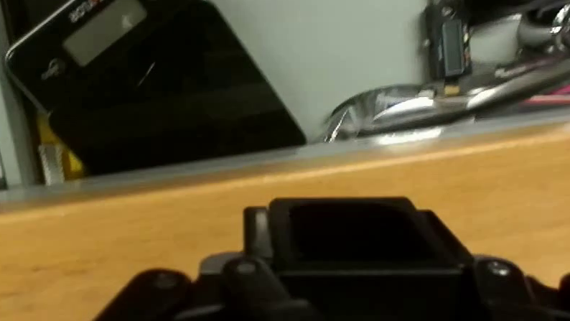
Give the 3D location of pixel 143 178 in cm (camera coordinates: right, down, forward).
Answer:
(-8.9, 1.1, 32.6)

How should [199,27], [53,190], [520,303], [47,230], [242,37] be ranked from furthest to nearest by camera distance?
1. [242,37]
2. [199,27]
3. [53,190]
4. [47,230]
5. [520,303]

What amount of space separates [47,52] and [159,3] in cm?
8.6

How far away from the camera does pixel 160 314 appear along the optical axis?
0.342 ft

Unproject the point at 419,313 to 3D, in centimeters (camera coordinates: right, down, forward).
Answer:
(3.3, 3.7, 13.1)

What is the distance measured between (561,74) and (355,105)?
0.545ft

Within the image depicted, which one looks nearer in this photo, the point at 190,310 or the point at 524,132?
the point at 190,310

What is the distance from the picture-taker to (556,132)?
320 mm

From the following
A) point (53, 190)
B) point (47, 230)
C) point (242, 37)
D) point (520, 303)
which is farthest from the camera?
point (242, 37)

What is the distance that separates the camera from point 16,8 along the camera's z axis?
0.367 metres

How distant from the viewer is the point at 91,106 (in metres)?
0.374

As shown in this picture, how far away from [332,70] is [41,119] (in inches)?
9.16

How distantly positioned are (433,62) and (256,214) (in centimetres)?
32.4

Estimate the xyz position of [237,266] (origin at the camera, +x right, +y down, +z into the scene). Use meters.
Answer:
(-0.011, 0.025, 0.125)

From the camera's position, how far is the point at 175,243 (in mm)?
296

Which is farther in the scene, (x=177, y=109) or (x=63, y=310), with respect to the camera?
(x=177, y=109)

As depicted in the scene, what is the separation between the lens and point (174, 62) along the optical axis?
38.3cm

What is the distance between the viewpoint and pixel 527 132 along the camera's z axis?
0.323 meters

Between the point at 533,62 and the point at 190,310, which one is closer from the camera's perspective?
the point at 190,310

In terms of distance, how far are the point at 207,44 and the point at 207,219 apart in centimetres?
15.0

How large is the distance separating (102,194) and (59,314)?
0.244 ft

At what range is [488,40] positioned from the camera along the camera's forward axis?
0.455 m

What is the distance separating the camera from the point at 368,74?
17.57 inches
